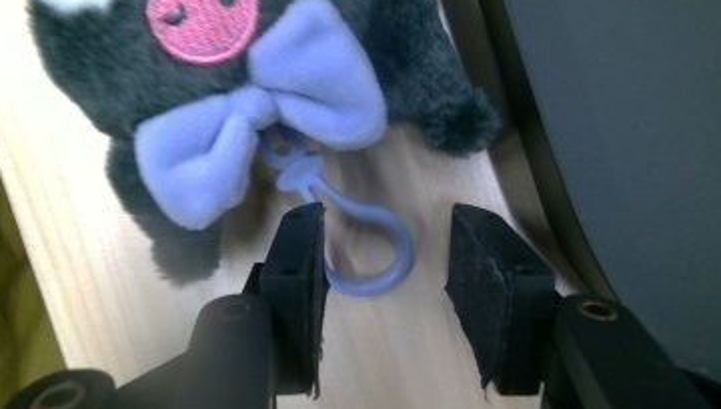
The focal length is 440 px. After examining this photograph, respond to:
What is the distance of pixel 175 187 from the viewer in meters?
0.09

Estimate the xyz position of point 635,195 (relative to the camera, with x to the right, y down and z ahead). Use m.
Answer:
(0.067, -0.002, 0.107)

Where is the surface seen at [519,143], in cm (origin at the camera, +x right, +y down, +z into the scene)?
(4.0, -1.5, 11.1)

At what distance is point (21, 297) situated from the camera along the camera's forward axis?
7.83 inches

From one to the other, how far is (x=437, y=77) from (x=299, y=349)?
0.206ft

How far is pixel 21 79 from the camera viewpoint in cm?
13.5

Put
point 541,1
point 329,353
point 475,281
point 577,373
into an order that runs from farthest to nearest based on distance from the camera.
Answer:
point 329,353, point 541,1, point 475,281, point 577,373

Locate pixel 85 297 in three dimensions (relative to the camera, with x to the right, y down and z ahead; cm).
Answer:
(-9.0, 3.1, 13.9)

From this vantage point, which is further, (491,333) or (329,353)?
(329,353)

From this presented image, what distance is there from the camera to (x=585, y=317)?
6.6cm

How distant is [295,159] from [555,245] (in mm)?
70

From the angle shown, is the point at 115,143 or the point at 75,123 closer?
the point at 115,143

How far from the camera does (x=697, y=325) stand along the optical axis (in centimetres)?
10.7

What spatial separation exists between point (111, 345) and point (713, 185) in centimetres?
17.7

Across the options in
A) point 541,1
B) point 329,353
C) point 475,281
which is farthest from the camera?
point 329,353

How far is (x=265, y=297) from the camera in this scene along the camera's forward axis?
7.3 centimetres

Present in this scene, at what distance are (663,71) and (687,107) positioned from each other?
1.0 cm

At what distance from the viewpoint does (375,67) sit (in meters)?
0.10

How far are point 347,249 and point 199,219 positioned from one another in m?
0.05

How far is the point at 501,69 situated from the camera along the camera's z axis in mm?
108

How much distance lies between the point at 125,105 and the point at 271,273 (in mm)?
47

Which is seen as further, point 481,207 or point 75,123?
point 75,123

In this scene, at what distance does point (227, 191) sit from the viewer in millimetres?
89
